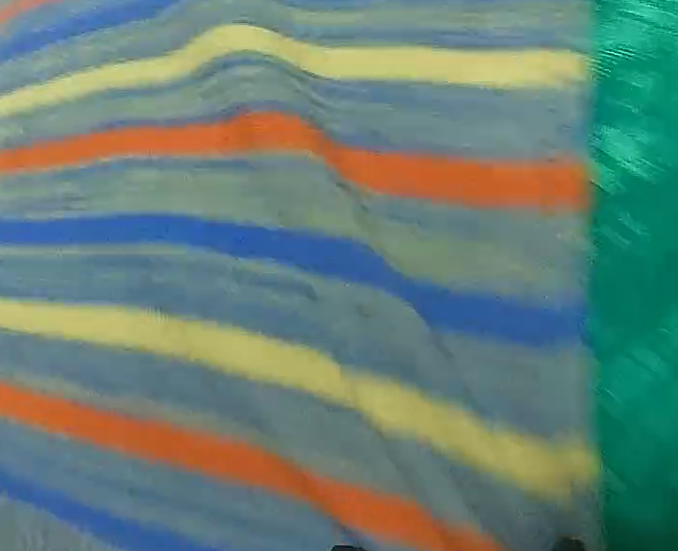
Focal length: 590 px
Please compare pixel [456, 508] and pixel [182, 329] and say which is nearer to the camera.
pixel [456, 508]

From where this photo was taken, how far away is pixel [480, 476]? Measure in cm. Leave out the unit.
10.2

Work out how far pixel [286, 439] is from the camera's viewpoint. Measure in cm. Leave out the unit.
11.8

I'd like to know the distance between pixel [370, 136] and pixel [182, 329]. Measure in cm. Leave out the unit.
6.0

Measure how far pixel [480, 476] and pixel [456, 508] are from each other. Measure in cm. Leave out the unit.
0.8

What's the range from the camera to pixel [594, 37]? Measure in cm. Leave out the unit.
12.1

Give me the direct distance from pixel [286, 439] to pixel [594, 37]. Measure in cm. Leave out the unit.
11.3

